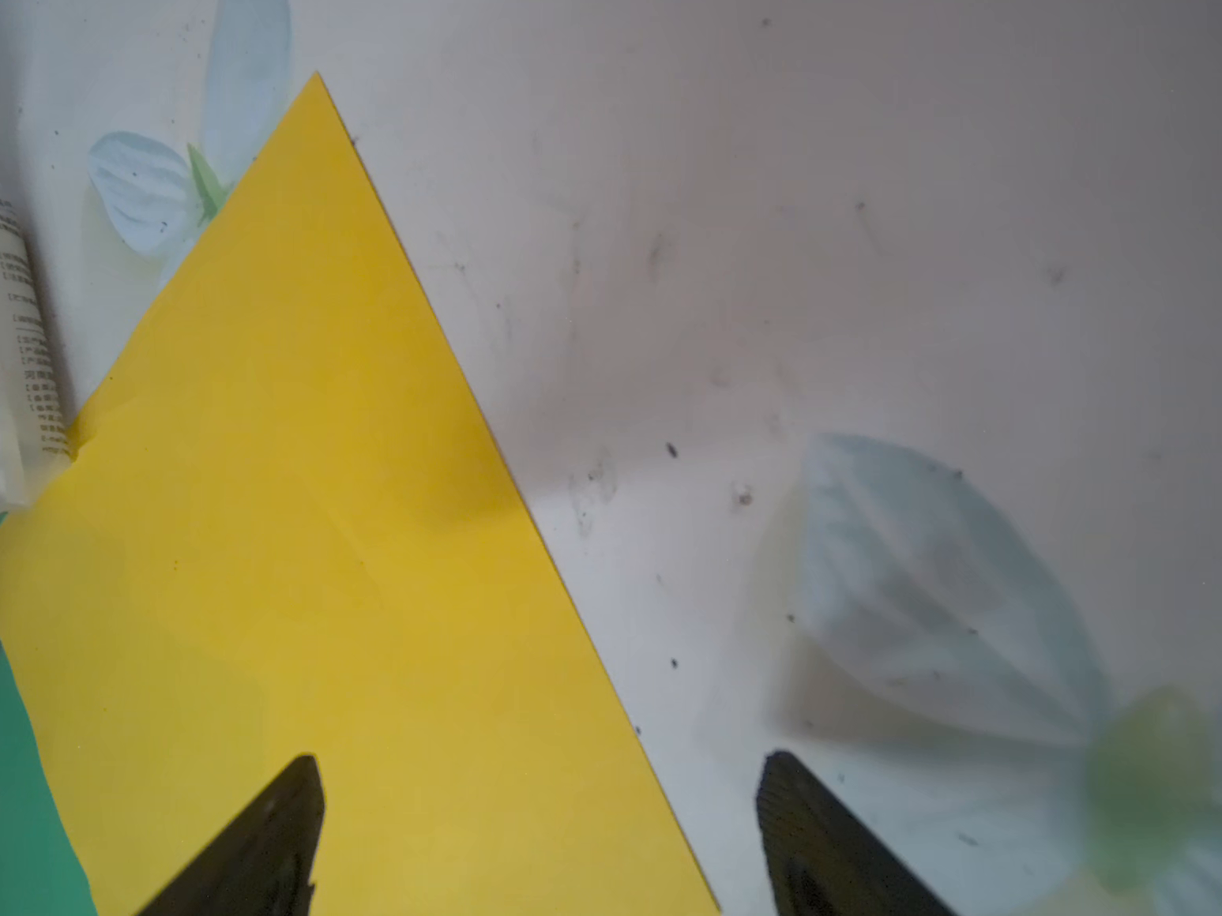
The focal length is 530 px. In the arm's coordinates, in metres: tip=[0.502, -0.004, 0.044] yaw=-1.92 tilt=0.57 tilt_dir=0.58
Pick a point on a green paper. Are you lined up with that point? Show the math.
Green paper: pixel (30, 880)
Where the gripper would land: (617, 675)
Error right in the picture ~ -0.356 m
Error up in the picture ~ -0.203 m
Picture right, in the arm's axes = (cos(yaw), sin(yaw)) = (cos(-1.92), sin(-1.92)) = (-0.342, -0.940)
Picture up, in the arm's axes = (-sin(yaw), cos(yaw)) = (0.940, -0.342)
Move = error right * picture right + error up * picture up = -0.356 * (-0.342, -0.940) + (-0.203) * (0.940, -0.342) = (-0.069, 0.404) m
Goal = tip + move = (0.502, -0.004) + (-0.069, 0.404) = (0.433, 0.400) m
Length of the move = sqrt((-0.069)**2 + 0.404**2) = 0.410 m
Lined up (within 0.02 m)? 0.410 >= 0.02, so no
